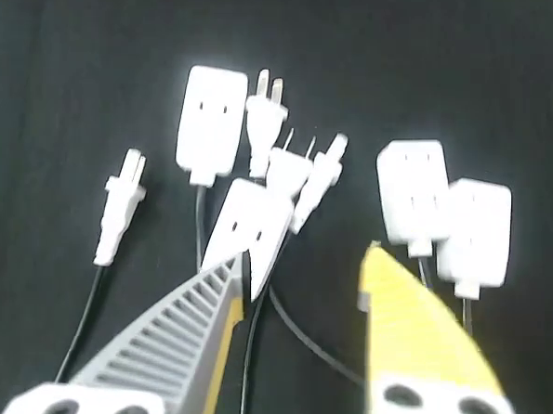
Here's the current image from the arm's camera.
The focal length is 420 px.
Not the pixel distance, the real one: how far is point 146,249 from the plugs seen at 286,169? I need it in metres.
0.079

How far from the camera would you say point 146,249 is? I need it in metres.
0.206

Under 0.1 meters from the camera, the plugs seen at 286,169? True or false?
false

how far between point 88,288 and point 23,78
I need it in metres.
0.115

Tell me the distance from the viewpoint to point 283,253. I need it in metres.
0.214

